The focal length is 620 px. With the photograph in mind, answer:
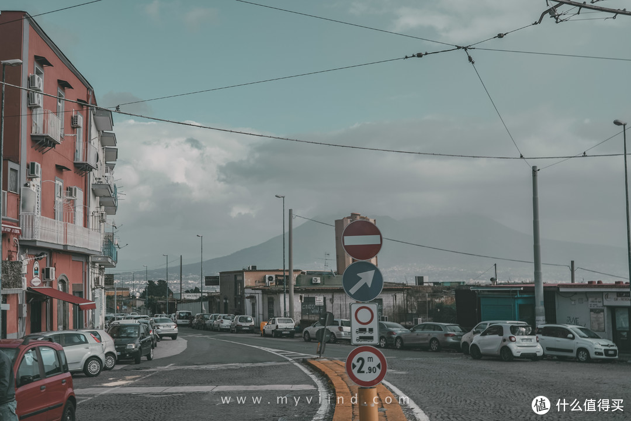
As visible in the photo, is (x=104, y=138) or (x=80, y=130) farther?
(x=104, y=138)

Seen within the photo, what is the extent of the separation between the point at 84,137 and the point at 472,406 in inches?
1187

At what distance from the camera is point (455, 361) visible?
2350 cm

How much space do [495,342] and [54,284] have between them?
20.5 m

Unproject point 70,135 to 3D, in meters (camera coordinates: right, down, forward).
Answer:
(-12.71, -3.87, 32.34)

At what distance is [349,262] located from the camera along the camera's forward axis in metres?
10.0

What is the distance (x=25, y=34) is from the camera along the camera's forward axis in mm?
27094

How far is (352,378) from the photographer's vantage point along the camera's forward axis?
7.57 meters

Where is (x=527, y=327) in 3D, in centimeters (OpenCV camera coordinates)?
(851, 469, 2494)

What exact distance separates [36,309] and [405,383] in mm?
20093

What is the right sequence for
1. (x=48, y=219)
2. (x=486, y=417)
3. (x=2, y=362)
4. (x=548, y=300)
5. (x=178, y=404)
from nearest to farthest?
(x=2, y=362), (x=486, y=417), (x=178, y=404), (x=48, y=219), (x=548, y=300)

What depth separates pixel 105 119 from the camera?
41406 mm

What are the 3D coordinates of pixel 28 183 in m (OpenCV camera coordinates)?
(-12.38, -1.17, 26.83)

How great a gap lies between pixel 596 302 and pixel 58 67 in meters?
29.4

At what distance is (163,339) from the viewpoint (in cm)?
4834

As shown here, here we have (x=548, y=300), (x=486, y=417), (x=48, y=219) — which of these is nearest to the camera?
(x=486, y=417)

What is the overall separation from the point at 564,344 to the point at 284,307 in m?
37.5

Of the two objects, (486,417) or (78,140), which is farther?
(78,140)

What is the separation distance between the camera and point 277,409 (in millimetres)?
11859

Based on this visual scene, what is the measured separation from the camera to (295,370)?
19.7 m

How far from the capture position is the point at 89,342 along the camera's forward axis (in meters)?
20.1

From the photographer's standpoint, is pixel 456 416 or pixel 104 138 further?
pixel 104 138

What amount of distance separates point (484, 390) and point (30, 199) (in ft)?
66.5
